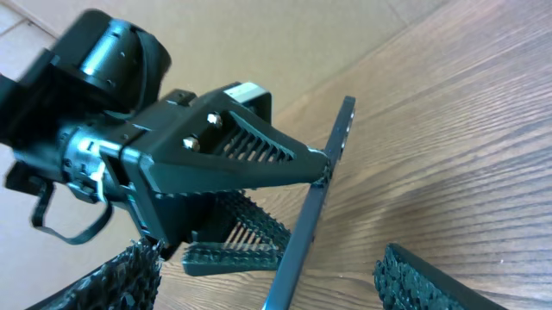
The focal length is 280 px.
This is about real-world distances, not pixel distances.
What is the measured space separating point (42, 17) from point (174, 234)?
2.637 feet

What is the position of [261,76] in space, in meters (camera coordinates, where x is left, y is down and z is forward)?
(0.026, -0.170, 0.611)

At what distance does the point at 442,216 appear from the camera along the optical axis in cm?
23.1

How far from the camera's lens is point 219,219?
0.664 ft

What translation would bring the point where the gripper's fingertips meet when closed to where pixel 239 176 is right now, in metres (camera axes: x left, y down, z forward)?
(0.015, -0.025, 0.029)

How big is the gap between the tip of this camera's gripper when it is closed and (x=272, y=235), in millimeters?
100

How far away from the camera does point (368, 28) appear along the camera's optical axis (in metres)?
0.458

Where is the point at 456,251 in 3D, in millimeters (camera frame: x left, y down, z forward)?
(-138, 74, 209)

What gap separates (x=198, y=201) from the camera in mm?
193

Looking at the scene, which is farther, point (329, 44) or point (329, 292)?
point (329, 44)

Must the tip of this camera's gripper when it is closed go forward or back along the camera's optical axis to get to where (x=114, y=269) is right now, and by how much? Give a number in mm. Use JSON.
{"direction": "back", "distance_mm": 25}

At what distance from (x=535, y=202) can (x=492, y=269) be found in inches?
2.12

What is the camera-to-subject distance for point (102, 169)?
0.518 feet

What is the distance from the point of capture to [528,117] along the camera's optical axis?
22.0cm

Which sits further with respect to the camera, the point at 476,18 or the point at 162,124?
the point at 476,18

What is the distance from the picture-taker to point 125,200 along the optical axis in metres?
0.150

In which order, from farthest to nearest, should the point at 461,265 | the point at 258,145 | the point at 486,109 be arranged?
1. the point at 486,109
2. the point at 461,265
3. the point at 258,145

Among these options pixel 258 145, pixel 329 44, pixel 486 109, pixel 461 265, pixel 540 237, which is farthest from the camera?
pixel 329 44

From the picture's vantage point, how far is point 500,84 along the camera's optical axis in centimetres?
25.4

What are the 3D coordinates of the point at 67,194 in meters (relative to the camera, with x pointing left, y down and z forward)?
(0.540, 0.106, 0.727)

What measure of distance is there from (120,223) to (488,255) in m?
0.838

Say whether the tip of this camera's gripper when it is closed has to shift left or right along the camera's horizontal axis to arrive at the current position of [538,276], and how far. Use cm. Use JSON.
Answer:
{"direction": "right", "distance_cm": 16.0}

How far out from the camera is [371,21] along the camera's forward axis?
17.59 inches

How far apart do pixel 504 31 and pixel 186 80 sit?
2.024 ft

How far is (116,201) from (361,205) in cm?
24.1

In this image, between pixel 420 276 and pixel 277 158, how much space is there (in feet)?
0.258

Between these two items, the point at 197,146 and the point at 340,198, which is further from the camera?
the point at 340,198
